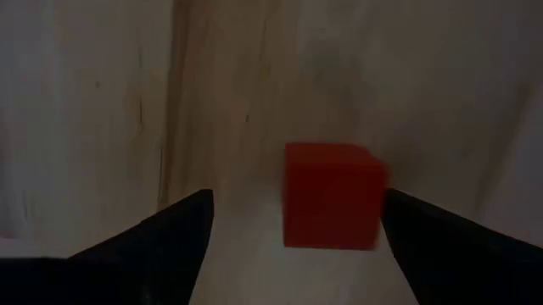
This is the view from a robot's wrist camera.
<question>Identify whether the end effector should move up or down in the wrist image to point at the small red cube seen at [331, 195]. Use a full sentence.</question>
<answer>In my own camera frame, to point at the small red cube seen at [331, 195] I have to go up.</answer>
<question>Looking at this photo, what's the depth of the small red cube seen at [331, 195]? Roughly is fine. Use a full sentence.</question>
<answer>Measured from the camera, the small red cube seen at [331, 195] is 8 centimeters away.</answer>
